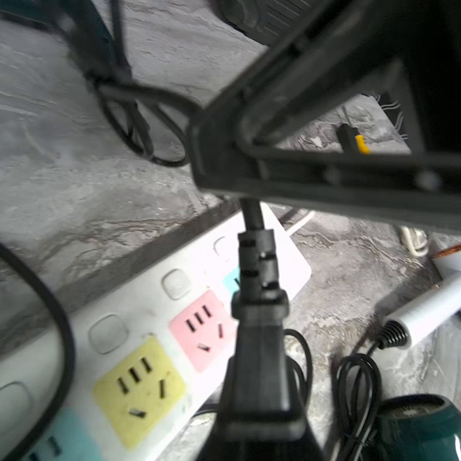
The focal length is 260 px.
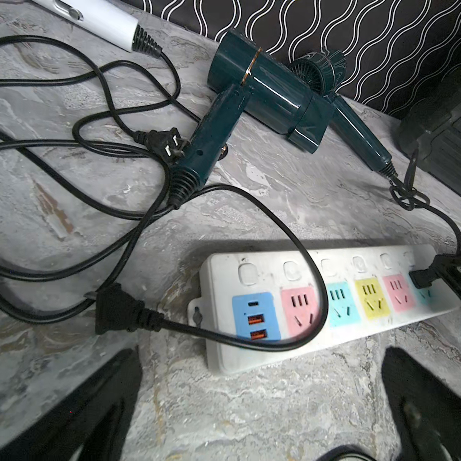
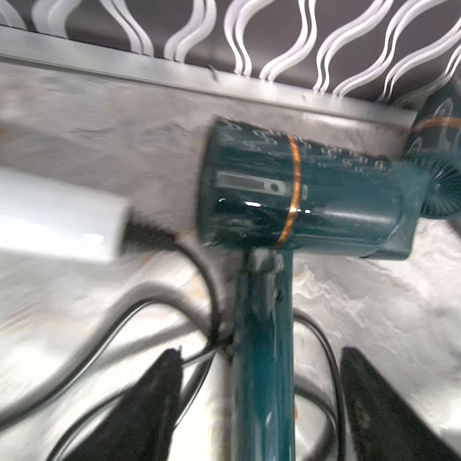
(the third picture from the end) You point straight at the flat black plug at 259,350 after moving zero centimetres to the left and two centimetres up.
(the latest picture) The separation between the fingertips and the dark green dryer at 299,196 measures eight centimetres.
